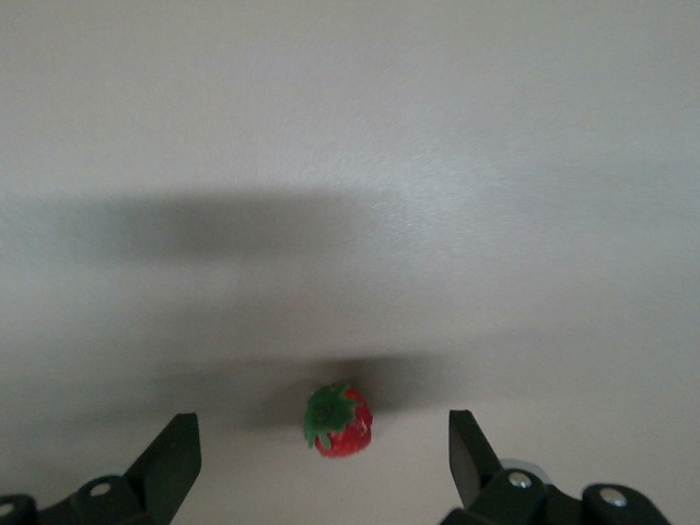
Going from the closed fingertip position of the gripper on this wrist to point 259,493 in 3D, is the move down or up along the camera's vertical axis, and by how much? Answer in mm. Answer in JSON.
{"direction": "down", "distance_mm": 56}

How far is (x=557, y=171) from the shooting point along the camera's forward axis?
0.662ft

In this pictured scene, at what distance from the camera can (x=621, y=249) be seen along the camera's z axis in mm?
209

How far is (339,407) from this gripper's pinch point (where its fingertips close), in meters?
0.030

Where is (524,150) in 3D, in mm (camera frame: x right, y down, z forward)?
(81, -54, 199)

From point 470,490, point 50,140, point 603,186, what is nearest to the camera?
point 470,490

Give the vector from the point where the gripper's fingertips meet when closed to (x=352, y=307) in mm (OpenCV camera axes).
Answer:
(11, -39, 40)

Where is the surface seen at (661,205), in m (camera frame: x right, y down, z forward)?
(0.153, -0.029, 0.207)

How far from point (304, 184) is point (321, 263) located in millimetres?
37

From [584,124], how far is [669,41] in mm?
55

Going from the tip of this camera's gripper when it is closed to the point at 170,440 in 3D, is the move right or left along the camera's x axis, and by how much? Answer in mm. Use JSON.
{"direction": "left", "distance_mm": 45}

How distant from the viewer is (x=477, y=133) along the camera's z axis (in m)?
0.197

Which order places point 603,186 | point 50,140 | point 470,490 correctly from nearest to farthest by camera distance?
point 470,490 < point 50,140 < point 603,186

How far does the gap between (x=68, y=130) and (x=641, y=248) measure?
10.82 inches

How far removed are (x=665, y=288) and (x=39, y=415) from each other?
1.028 feet

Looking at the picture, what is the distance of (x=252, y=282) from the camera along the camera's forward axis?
19.9 cm

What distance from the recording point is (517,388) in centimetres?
21.4

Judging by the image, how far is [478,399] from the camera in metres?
0.214

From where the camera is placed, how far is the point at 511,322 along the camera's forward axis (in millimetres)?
210

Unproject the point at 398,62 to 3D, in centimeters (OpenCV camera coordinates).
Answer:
(2.1, -9.1, 19.0)

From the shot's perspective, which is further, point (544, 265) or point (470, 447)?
point (544, 265)

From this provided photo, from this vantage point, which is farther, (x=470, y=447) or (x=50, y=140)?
(x=50, y=140)

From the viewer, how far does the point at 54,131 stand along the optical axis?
183 millimetres

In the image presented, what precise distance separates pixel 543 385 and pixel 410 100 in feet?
0.512

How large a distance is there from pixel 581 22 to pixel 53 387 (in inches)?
11.80

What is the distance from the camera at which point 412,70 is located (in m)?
0.191

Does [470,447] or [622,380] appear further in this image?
[622,380]
